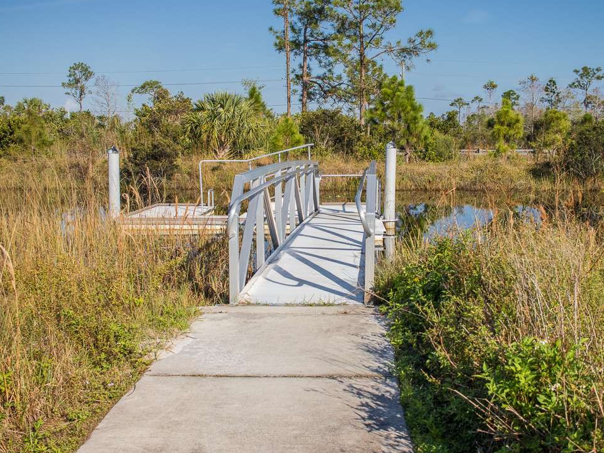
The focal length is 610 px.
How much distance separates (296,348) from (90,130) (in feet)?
56.2

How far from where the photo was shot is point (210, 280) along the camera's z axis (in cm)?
591

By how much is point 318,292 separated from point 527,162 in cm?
1867

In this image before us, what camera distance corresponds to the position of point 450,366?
318 centimetres

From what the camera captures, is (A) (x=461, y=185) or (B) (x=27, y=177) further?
(A) (x=461, y=185)

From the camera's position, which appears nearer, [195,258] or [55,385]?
[55,385]

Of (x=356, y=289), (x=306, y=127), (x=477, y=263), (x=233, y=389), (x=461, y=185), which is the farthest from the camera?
(x=306, y=127)

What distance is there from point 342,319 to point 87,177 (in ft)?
11.7

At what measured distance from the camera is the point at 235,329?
170 inches

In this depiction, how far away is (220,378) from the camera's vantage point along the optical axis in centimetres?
343

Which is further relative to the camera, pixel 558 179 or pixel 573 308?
pixel 558 179

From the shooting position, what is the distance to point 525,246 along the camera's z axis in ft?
14.5

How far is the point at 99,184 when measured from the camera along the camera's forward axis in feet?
22.1

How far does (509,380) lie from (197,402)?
1.53 m

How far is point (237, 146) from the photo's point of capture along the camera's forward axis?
22.9m

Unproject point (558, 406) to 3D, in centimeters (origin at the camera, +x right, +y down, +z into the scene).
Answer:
(96, 67, 228)

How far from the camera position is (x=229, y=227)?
472 cm

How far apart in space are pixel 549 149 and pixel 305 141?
9.69 meters

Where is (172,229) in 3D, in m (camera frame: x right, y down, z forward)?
(-1.33, 0.03, 6.29)

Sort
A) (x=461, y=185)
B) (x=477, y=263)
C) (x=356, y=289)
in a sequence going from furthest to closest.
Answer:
(x=461, y=185)
(x=356, y=289)
(x=477, y=263)

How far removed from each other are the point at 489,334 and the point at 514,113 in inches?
1060

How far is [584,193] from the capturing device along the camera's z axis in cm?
1432

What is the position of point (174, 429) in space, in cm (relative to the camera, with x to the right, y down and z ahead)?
(-59, 94, 282)
